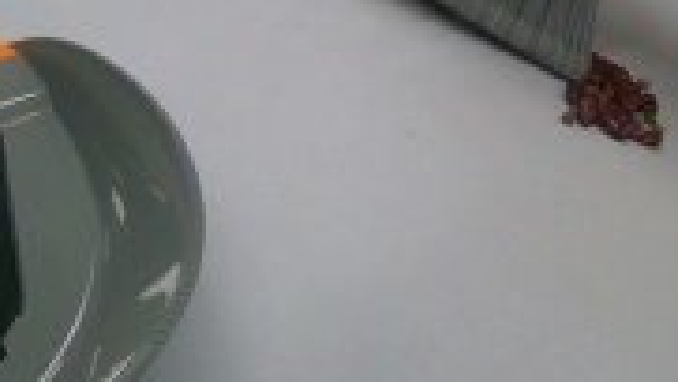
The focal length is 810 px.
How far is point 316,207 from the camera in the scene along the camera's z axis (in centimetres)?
24.8

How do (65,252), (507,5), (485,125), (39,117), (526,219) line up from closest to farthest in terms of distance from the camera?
(65,252)
(39,117)
(526,219)
(485,125)
(507,5)

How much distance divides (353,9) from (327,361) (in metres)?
0.186

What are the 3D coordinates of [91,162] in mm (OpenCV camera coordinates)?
(-71, -8, 231)

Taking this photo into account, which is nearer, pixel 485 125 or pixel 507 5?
pixel 485 125

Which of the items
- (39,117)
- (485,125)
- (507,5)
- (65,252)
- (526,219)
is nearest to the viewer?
(65,252)

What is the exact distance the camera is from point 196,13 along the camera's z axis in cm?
31.5

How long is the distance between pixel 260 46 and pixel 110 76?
0.085 metres

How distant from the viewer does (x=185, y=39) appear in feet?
0.982

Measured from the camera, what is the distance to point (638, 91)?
35.2 centimetres

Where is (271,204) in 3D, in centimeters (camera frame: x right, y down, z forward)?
(-2.0, 0.4, 24.4)

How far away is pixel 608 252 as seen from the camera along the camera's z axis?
0.268 meters

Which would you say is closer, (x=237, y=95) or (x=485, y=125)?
(x=237, y=95)

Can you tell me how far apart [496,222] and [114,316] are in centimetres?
12.9

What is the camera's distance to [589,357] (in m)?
0.231

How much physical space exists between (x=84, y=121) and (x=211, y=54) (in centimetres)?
7.1

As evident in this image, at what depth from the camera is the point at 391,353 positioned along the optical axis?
214mm

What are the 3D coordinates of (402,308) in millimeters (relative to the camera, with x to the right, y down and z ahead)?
(17, 32, 227)

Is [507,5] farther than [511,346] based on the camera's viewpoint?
Yes

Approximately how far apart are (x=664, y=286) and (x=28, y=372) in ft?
0.626

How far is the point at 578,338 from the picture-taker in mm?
235

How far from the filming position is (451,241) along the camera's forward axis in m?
0.252
